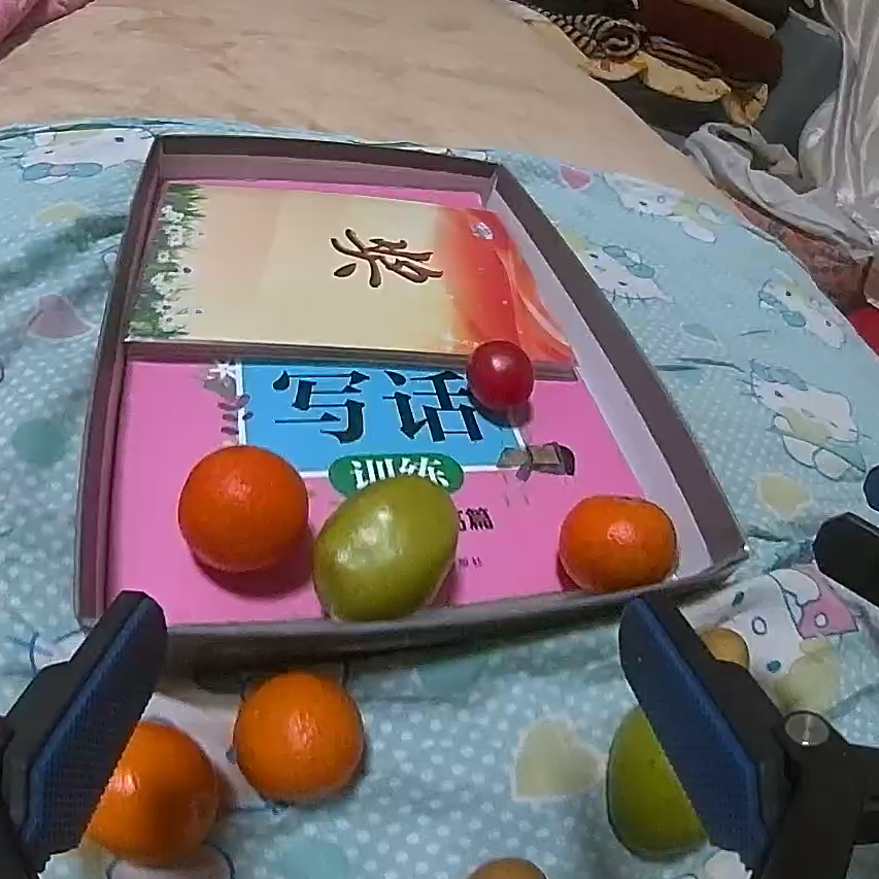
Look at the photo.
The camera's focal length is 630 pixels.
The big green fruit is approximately 0.042 metres in width.
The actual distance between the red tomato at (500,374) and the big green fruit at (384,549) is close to 0.111 metres.
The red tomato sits 0.260 metres from the camera.
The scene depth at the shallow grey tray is 0.368 metres.
